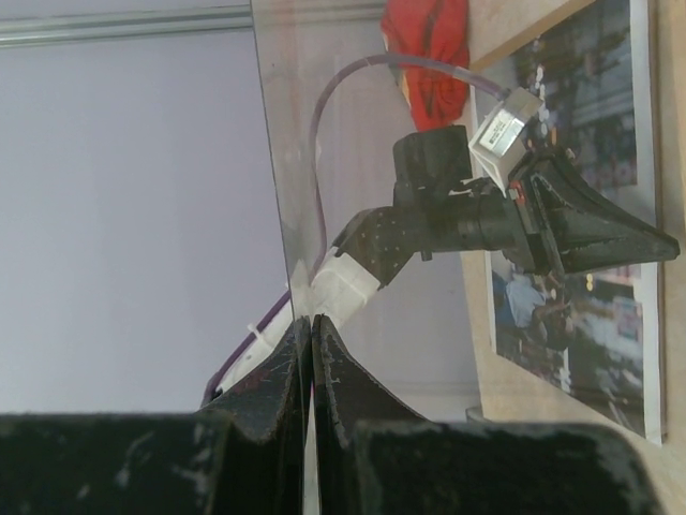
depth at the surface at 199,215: 77.3 centimeters
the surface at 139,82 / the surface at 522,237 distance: 67.1 centimeters
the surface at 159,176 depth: 76.5 centimeters
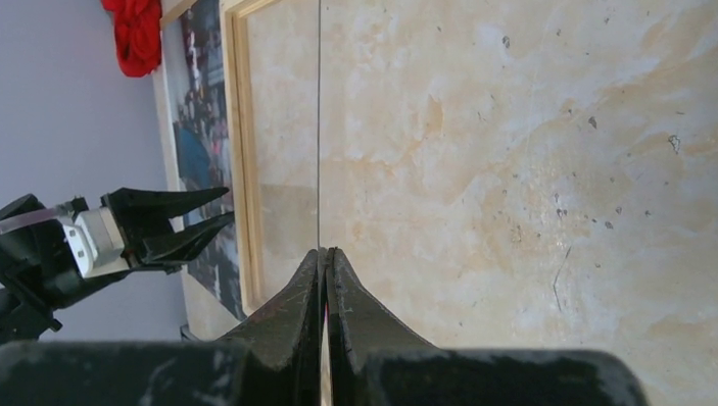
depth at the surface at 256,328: 8.1 centimeters
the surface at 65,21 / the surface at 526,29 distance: 85.1 centimeters
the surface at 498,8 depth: 21.1 centimeters
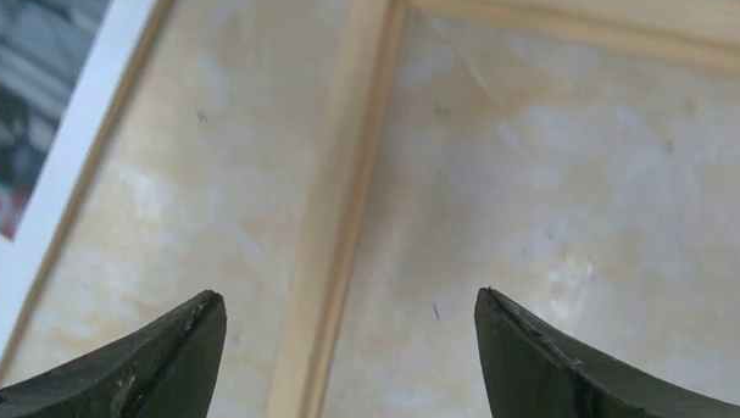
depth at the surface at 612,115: 20.3 centimeters
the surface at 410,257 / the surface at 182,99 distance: 11.8 centimeters
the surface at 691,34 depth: 19.5 centimeters
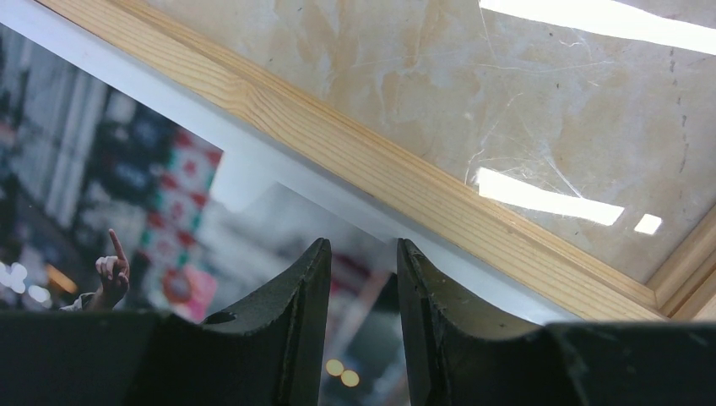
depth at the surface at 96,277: 18.7 centimeters
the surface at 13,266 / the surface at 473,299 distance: 24.2 centimeters
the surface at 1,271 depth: 19.8 centimeters
